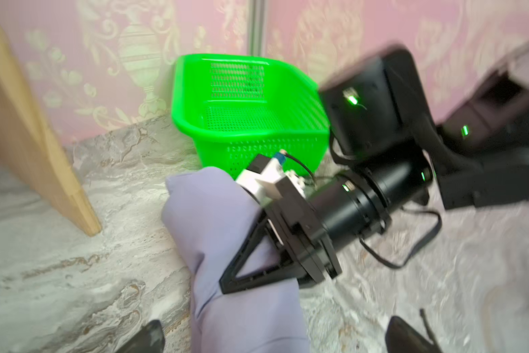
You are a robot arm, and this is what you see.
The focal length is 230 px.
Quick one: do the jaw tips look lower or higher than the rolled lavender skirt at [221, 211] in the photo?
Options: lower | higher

lower

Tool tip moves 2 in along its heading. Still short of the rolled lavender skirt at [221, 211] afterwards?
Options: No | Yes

Yes

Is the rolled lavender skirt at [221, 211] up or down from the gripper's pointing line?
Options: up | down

down

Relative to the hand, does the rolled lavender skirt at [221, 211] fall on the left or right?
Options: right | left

left

